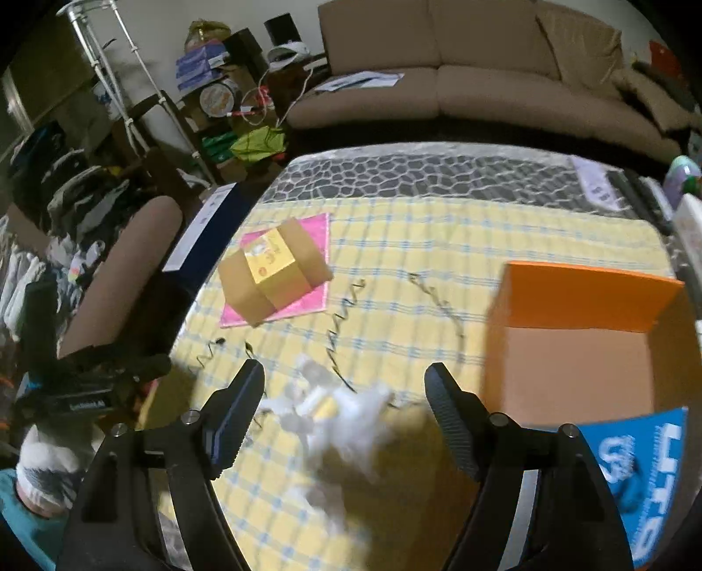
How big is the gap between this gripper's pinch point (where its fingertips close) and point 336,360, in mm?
147

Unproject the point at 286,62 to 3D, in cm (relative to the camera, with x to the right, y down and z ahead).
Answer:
(-25.8, -101.6, 85.4)

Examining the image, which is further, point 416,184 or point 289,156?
point 289,156

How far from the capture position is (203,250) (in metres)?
0.766

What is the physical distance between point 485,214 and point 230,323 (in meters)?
0.380

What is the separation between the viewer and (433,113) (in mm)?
758

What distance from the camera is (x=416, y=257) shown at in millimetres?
319

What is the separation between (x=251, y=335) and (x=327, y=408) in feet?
0.446

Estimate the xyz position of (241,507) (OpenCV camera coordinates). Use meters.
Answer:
(-0.108, 0.226, 0.199)

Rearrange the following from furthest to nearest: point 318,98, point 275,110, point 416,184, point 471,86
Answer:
point 275,110, point 318,98, point 471,86, point 416,184

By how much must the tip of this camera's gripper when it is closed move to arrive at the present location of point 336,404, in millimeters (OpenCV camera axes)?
(-9, 72, 114)

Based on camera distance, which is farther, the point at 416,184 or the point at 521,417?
the point at 416,184

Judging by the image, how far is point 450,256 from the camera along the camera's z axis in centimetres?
30.6

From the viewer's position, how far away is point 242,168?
1324 mm

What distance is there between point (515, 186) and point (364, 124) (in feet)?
2.361

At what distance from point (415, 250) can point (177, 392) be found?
1.215 feet

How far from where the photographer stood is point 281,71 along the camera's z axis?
84.0 cm

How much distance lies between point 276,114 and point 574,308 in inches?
49.97

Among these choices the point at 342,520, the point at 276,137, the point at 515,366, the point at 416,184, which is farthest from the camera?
the point at 276,137

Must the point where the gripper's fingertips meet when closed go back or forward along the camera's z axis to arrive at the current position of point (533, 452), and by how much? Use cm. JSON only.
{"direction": "back", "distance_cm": 7.4}

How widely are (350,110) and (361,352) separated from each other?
2.993 ft

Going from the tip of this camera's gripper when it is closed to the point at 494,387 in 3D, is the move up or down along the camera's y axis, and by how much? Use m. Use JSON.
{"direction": "down", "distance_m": 0.035}

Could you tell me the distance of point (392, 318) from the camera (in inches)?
11.07

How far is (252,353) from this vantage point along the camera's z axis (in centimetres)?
30.3

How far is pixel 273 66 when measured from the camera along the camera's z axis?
0.874m

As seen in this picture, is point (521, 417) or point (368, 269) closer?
point (521, 417)

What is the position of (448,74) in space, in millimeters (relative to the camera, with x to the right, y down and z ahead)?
(448, -941, 821)
